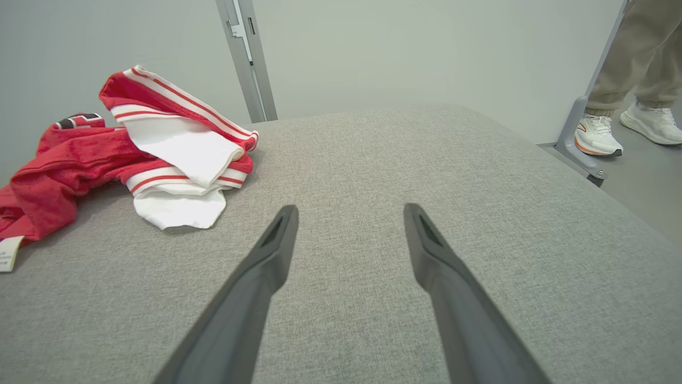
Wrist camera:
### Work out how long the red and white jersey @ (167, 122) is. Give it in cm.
around 13.8 centimeters

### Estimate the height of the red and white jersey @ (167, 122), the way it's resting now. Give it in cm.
around 10.7 centimeters

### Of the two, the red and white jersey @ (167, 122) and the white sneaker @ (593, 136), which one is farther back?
the white sneaker

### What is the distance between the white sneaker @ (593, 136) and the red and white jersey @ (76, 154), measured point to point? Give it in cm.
around 145.6 centimeters

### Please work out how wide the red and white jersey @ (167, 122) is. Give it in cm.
around 6.9 centimeters

